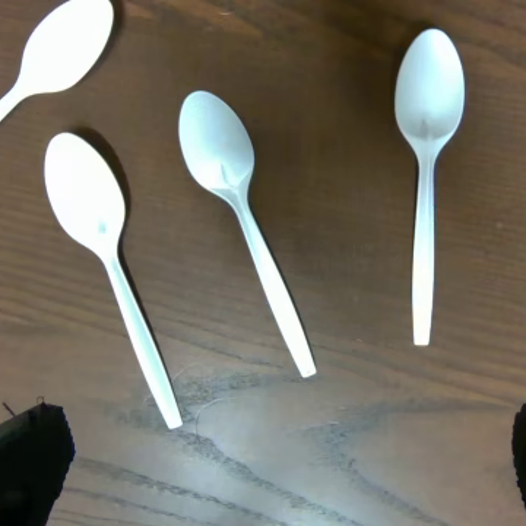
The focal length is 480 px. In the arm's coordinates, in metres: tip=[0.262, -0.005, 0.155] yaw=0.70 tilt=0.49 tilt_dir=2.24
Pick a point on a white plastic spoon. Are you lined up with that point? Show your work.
White plastic spoon: pixel (430, 85)
Going straight down, the gripper lands at: (279, 335)
Error right in the picture ≈ 0.079 m
Error up in the picture ≈ 0.136 m
Picture right, in the arm's axes = (cos(yaw), sin(yaw)) = (cos(0.70), sin(0.70)) = (0.765, 0.644)
Picture up, in the arm's axes = (-sin(yaw), cos(yaw)) = (-0.644, 0.765)
Move = error right × picture right + error up × picture up = 0.079 × (0.765, 0.644) + 0.136 × (-0.644, 0.765) = (-0.027, 0.155) m
Target = tip + move = (0.262, -0.005) + (-0.027, 0.155) = (0.235, 0.150) m
Distance to move = √((-0.027)² + 0.155²) = 0.157 m
Lined up (within 0.02 m)? 0.157 ≥ 0.02, so no
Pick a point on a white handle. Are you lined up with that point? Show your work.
White handle: pixel (140, 335)
Going straight down, the gripper lands at: (279, 335)
Error right in the picture ≈ -0.076 m
Error up in the picture ≈ 0.000 m
Picture right, in the arm's axes = (cos(yaw), sin(yaw)) = (cos(0.70), sin(0.70)) = (0.765, 0.644)
Picture up, in the arm's axes = (-sin(yaw), cos(yaw)) = (-0.644, 0.765)
Move = error right × picture right + error up × picture up = -0.076 × (0.765, 0.644) + 0.000 × (-0.644, 0.765) = (-0.058, -0.049) m
Target = tip + move = (0.262, -0.005) + (-0.058, -0.049) = (0.204, -0.054) m
Distance to move = √((-0.058)² + (-0.049)²) = 0.076 m
Lined up (within 0.02 m)? 0.076 ≥ 0.02, so no
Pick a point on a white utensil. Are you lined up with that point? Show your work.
White utensil: pixel (69, 37)
Going straight down, the gripper lands at: (279, 335)
Error right in the picture ≈ -0.115 m
Error up in the picture ≈ 0.161 m
Picture right, in the arm's axes = (cos(yaw), sin(yaw)) = (cos(0.70), sin(0.70)) = (0.765, 0.644)
Picture up, in the arm's axes = (-sin(yaw), cos(yaw)) = (-0.644, 0.765)
Move = error right × picture right + error up × picture up = -0.115 × (0.765, 0.644) + 0.161 × (-0.644, 0.765) = (-0.192, 0.049) m
Target = tip + move = (0.262, -0.005) + (-0.192, 0.049) = (0.070, 0.044) m
Distance to move = √((-0.192)² + 0.049²) = 0.198 m
Lined up (within 0.02 m)? 0.198 ≥ 0.02, so no
